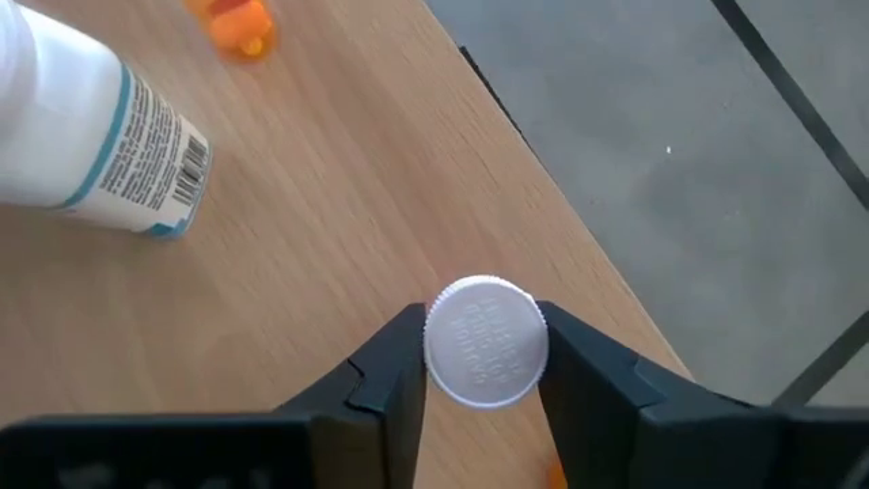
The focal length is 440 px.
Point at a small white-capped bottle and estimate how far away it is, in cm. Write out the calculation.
Position in the image: (485, 344)
Endpoints: (486, 275), (486, 409)
Size in the image = 409 - 275 = 134 px
Physical size ≈ 2.7 cm
Distance = focal length × physical size / size in the image = 440 × 2.7 / 134 = 8.9 cm
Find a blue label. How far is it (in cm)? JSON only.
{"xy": [147, 147], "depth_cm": 10.3}
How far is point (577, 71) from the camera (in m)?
1.260
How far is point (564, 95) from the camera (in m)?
1.241
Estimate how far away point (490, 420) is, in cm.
15.0
